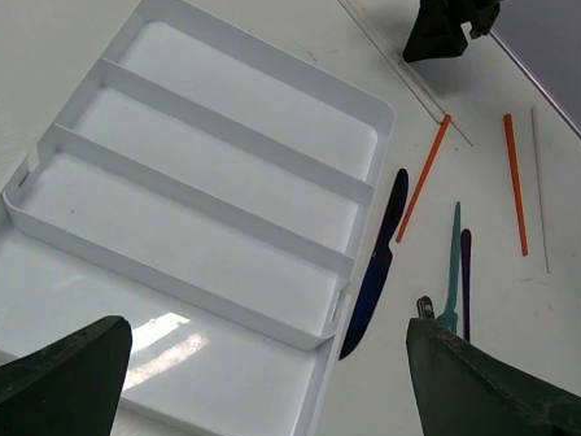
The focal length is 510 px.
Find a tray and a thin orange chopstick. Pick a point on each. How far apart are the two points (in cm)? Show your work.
Tray: pixel (195, 201), depth ≈ 42.6 cm
Thin orange chopstick: pixel (445, 123), depth ≈ 57.4 cm
Offset across the image ≈ 27.9 cm
Depth offset = 57.4 - 42.6 = 14.8 cm
Total distance = √(offset across the image² + depth offset²) = √(27.9² + 14.8²) = 31.6 cm
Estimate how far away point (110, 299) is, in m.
0.383
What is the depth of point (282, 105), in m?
0.508
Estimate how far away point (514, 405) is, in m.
0.083
